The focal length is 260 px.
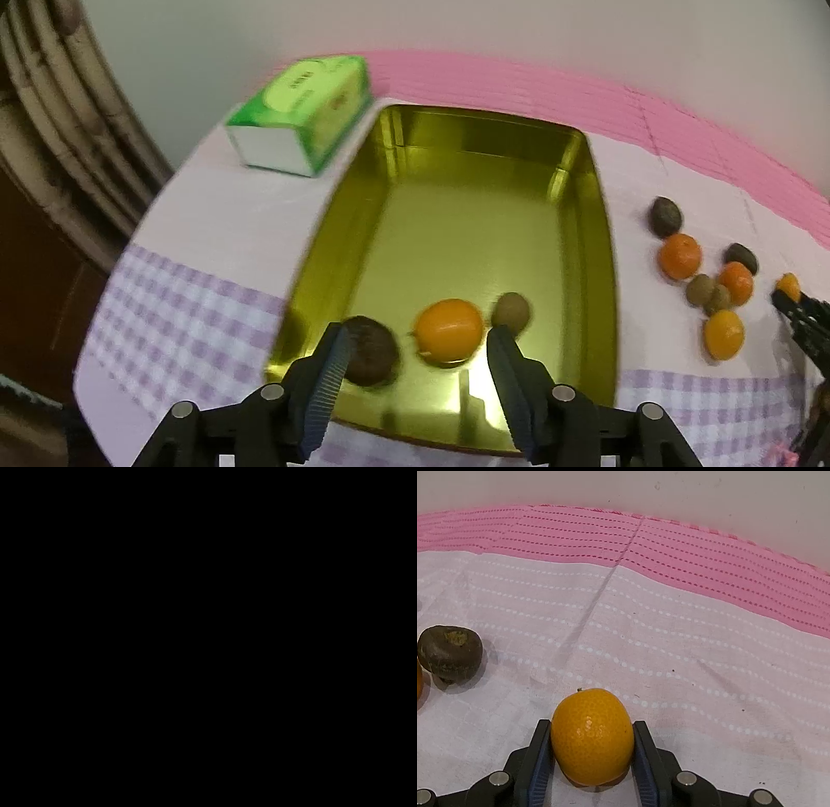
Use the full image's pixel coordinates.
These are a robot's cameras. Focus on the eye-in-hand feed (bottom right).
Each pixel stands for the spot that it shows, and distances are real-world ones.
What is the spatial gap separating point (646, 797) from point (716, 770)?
53mm

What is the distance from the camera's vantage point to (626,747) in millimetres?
98

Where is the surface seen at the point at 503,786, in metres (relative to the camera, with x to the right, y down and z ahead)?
(-0.036, 0.045, 0.066)

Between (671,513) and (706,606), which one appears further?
(671,513)

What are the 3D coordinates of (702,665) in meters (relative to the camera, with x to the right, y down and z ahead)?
(0.050, 0.016, 0.160)

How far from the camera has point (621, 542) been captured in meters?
0.263

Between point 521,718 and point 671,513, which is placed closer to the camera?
point 521,718

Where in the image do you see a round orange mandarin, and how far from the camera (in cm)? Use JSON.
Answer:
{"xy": [591, 735], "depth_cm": 9.3}

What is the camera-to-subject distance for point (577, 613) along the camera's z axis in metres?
0.181

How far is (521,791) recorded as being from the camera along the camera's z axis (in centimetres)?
6.6

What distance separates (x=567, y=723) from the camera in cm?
9.6

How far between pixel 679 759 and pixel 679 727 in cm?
1.8

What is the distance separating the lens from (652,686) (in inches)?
5.74

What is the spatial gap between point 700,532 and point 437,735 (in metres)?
0.330

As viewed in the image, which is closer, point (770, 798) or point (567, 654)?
point (770, 798)

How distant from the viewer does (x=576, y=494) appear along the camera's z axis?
1.053 feet

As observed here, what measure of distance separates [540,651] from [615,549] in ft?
0.472

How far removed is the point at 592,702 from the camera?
0.332 ft
